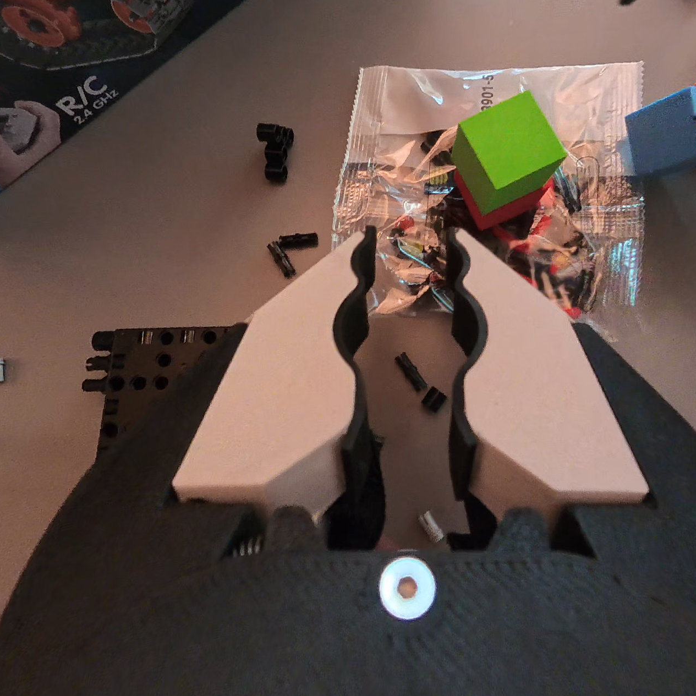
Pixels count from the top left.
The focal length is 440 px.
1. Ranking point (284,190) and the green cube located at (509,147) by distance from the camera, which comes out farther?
Point (284,190)
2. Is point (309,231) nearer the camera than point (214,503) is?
No
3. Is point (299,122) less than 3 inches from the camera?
No
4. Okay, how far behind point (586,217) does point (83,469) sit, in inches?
Approx. 1.5 inches
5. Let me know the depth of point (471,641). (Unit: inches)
Approx. 1.9 inches
